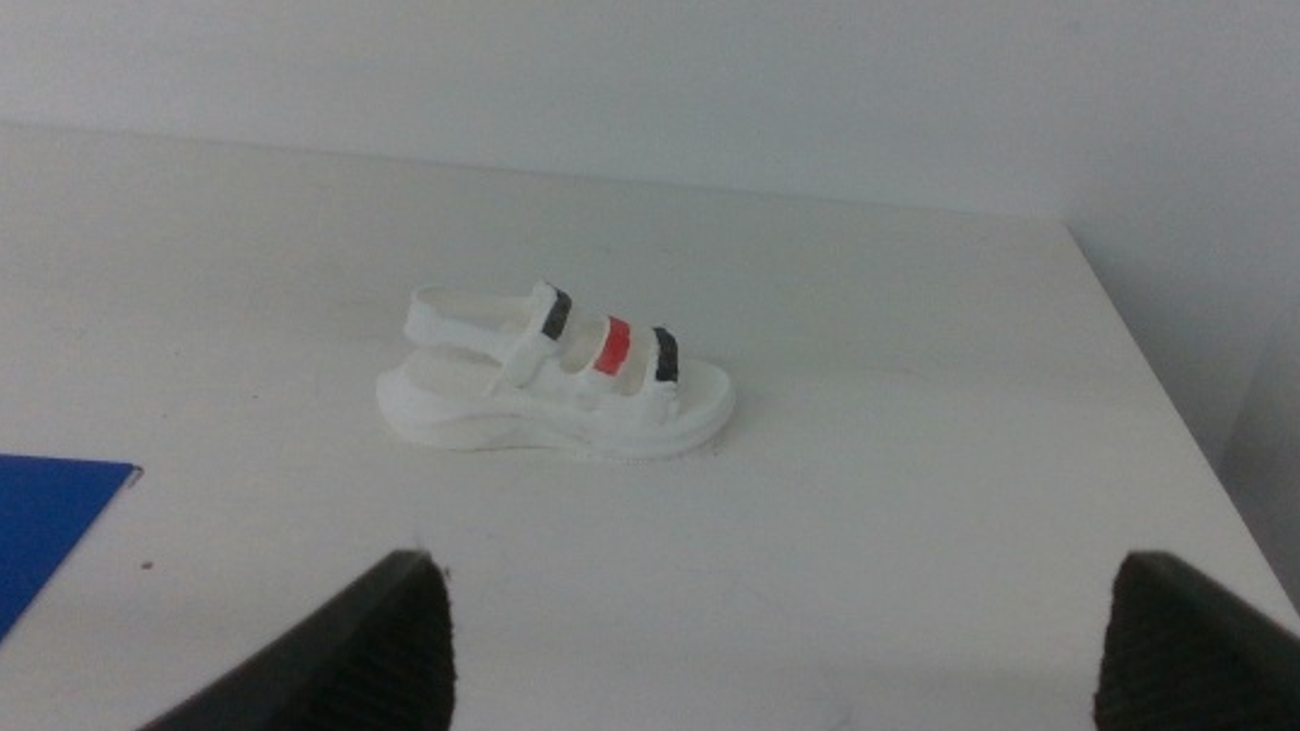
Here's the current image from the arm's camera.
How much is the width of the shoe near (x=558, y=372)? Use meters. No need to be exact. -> Approximately 0.06 meters.
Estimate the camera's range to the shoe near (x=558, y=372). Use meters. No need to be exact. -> Estimated at 0.41 meters.
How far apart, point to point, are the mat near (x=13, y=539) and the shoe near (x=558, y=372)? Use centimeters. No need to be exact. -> Roughly 18 centimeters in a straight line.
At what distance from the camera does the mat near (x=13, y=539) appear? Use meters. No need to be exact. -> About 0.35 meters from the camera.
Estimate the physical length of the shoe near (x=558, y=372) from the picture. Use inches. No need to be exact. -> I'd say 5 inches.
